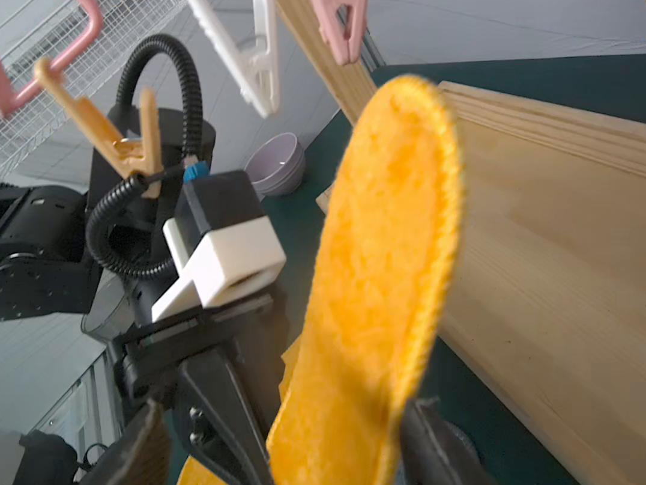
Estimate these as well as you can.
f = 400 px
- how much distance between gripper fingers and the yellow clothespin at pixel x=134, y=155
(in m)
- The yellow clothespin at pixel x=134, y=155 is 0.160 meters away.
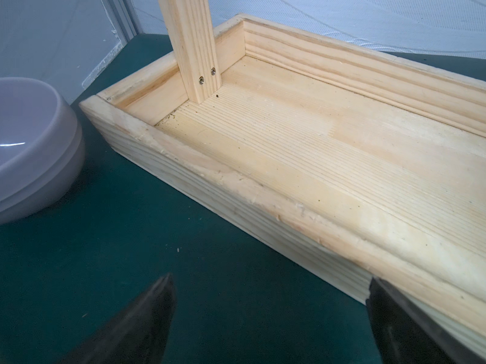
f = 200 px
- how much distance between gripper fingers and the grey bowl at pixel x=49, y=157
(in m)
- The grey bowl at pixel x=49, y=157 is 0.170 meters away.
